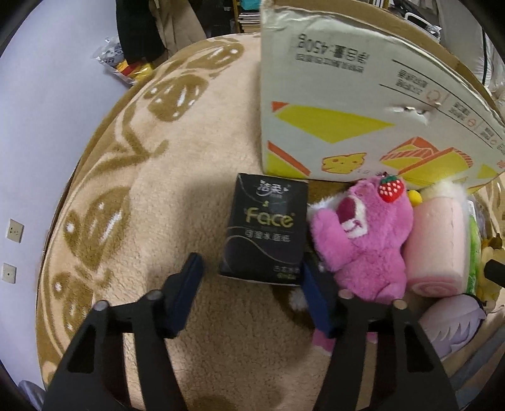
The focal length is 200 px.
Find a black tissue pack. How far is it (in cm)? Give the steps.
Location: (267, 226)
Opposite edges: (228, 223), (305, 235)
Apparent size = √((305 − 228)² + (235 − 223)²) = 78 px
True size ≈ 4.4 cm
Depth = focal length × true size / apparent size = 200 × 4.4 / 78 = 11.3 cm
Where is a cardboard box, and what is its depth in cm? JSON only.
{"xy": [362, 96], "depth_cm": 6.0}
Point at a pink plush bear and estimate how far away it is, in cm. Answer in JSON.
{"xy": [360, 229], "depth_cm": 9.6}
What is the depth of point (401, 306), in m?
0.058
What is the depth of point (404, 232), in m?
0.086
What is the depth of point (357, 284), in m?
0.083
